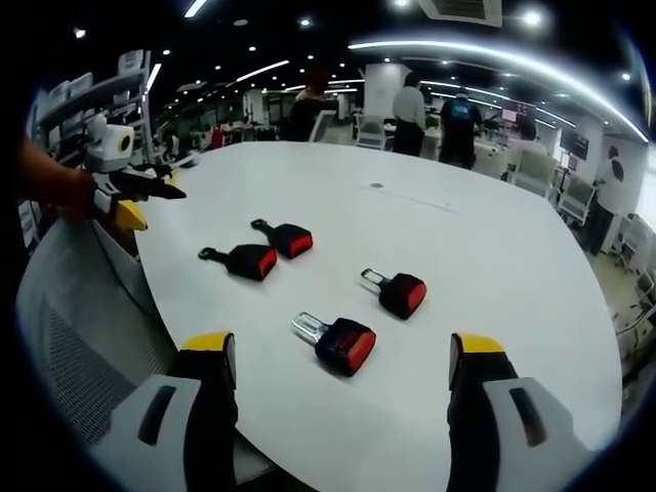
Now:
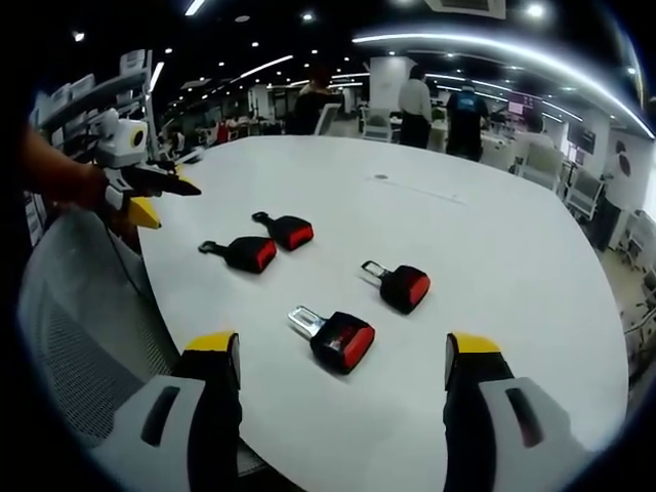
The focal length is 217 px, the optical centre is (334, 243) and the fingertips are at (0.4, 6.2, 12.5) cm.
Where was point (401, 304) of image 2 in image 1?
[399, 310]
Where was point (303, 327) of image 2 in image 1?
[307, 333]
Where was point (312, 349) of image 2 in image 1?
[316, 353]
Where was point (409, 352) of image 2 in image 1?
[408, 355]
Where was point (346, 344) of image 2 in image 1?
[350, 348]
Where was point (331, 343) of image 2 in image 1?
[336, 348]
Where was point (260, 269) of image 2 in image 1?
[262, 276]
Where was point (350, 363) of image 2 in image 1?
[353, 366]
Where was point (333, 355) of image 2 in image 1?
[338, 358]
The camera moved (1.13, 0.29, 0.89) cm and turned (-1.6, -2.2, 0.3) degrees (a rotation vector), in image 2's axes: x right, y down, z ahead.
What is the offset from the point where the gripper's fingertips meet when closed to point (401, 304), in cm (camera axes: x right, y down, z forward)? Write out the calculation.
Match in image 1: (399, 310)
Lens distortion: small
With the camera's turn undone = (399, 310) rotated by (1.6, 2.2, -0.3) degrees = (408, 304)
Parallax in x = 408 - 401 = 7 px, too small to triangulate
Estimated depth: about 22.4 cm
Right of the camera: about 7.4 cm
Down from the camera: about 6.7 cm
From the fingertips = (right, down, depth) - fingertips = (7.4, 6.7, 22.4) - (0.4, 6.2, 12.5) = (7.0, 0.5, 9.9) cm
Between the fingers? no
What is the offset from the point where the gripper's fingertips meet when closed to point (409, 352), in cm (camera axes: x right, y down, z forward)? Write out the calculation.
Match in image 1: (408, 355)
Lens distortion: too large to triangulate
Estimated depth: about 18.9 cm
Right of the camera: about 7.6 cm
Down from the camera: about 10.9 cm
From the fingertips = (right, down, depth) - fingertips = (7.6, 10.9, 18.9) - (0.4, 6.2, 12.5) = (7.2, 4.7, 6.4) cm
Between the fingers? no
